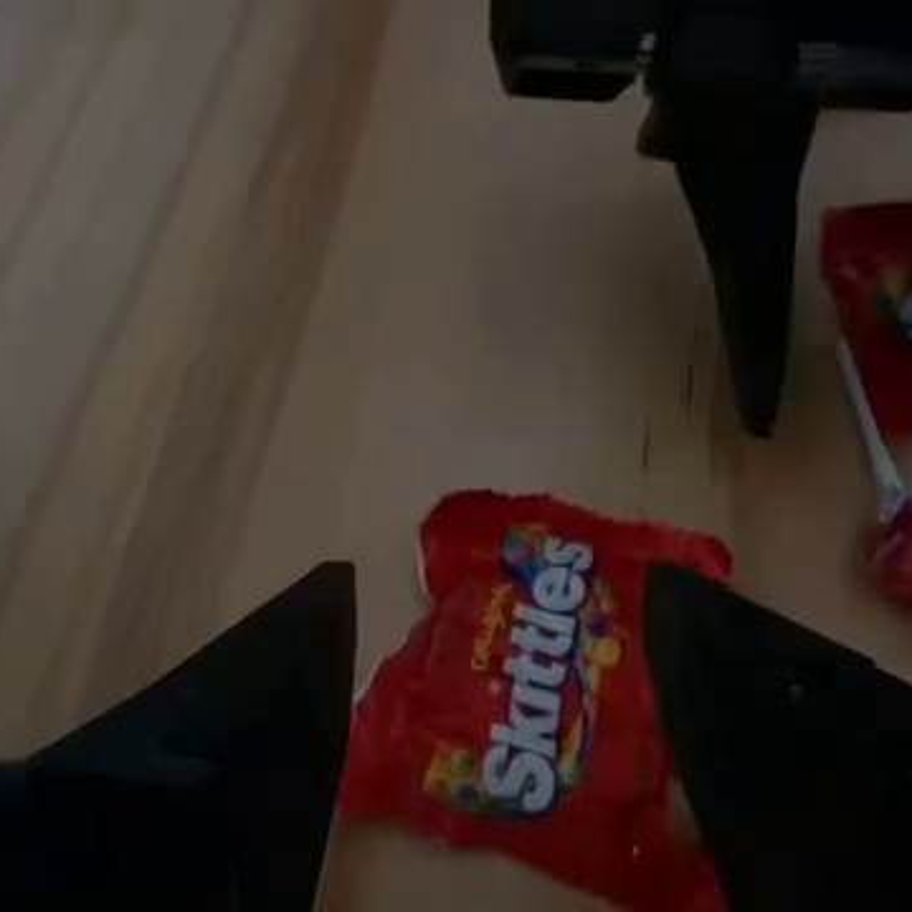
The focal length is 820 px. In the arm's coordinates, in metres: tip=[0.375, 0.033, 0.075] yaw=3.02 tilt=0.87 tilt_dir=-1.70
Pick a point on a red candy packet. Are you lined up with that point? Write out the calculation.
Red candy packet: at (507, 758)
Where the gripper would land if lowered vertically: (487, 715)
Error right in the image ~ 0.004 m
Error up in the image ~ -0.008 m
Image right, in the arm's axes = (cos(yaw), sin(yaw)) = (cos(3.02), sin(3.02)) = (-0.993, 0.121)
Image up, in the arm's axes = (-sin(yaw), cos(yaw)) = (-0.121, -0.993)
Move = error right * image right + error up * image up = 0.004 * (-0.993, 0.121) + (-0.008) * (-0.121, -0.993) = (-0.003, 0.008) m
Target = tip + move = (0.375, 0.033) + (-0.003, 0.008) = (0.372, 0.041) m
Distance to move = sqrt((-0.003)**2 + 0.008**2) = 0.009 m
Lined up (within 0.02 m)? 0.009 < 0.02, so yes
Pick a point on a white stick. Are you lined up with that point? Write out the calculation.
White stick: at (882, 469)
Where the gripper would land if lowered vertically: (487, 715)
Error right in the image ~ 0.099 m
Error up in the image ~ 0.061 m
Image right, in the arm's axes = (cos(yaw), sin(yaw)) = (cos(3.02), sin(3.02)) = (-0.993, 0.121)
Image up, in the arm's axes = (-sin(yaw), cos(yaw)) = (-0.121, -0.993)
Move = error right * image right + error up * image up = 0.099 * (-0.993, 0.121) + 0.061 * (-0.121, -0.993) = (-0.106, -0.049) m
Target = tip + move = (0.375, 0.033) + (-0.106, -0.049) = (0.269, -0.016) m
Distance to move = sqrt((-0.106)**2 + (-0.049)**2) = 0.117 m
Lined up (within 0.02 m)? 0.117 >= 0.02, so no
